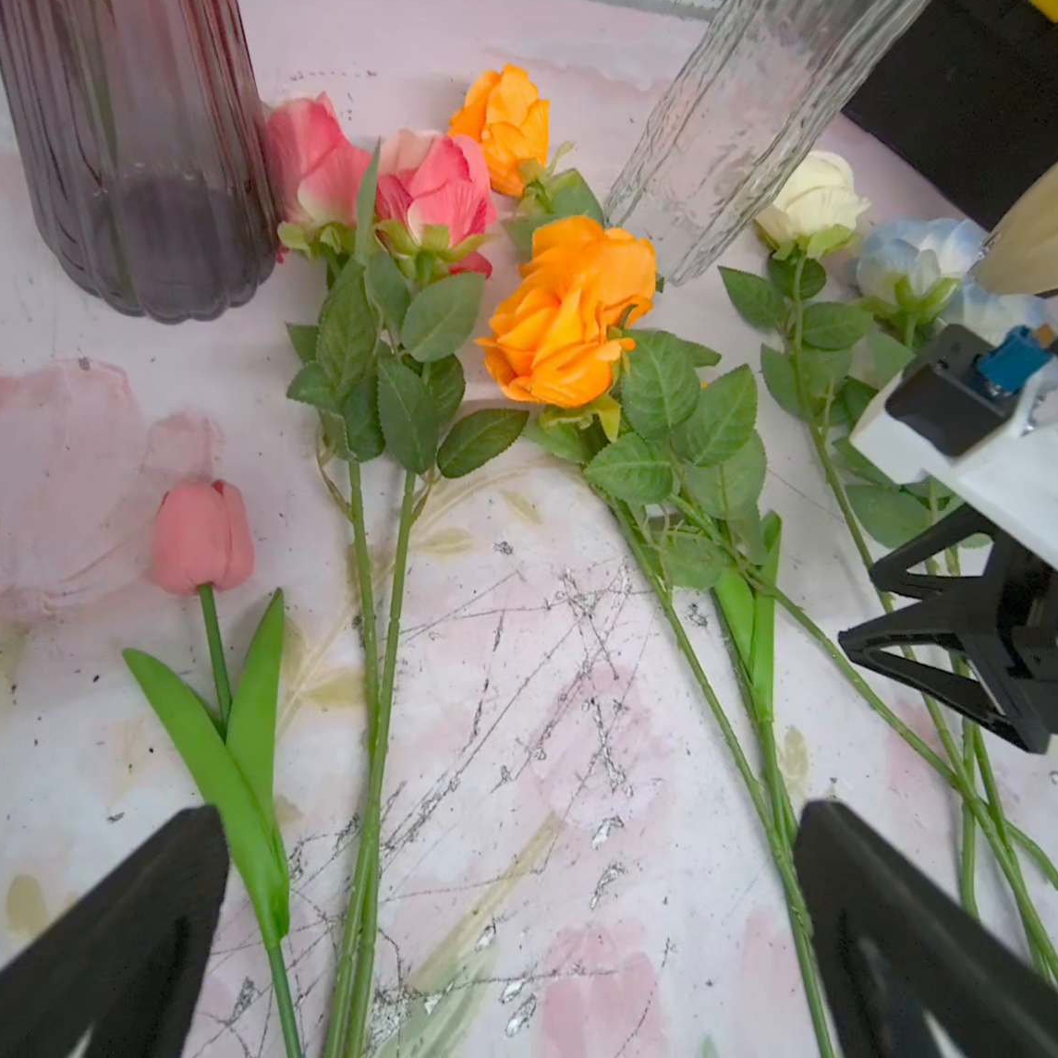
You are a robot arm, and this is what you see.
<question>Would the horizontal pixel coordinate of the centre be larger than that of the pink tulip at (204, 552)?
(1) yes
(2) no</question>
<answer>1</answer>
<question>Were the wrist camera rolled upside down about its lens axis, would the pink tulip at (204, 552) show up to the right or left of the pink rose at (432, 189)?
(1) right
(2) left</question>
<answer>1</answer>
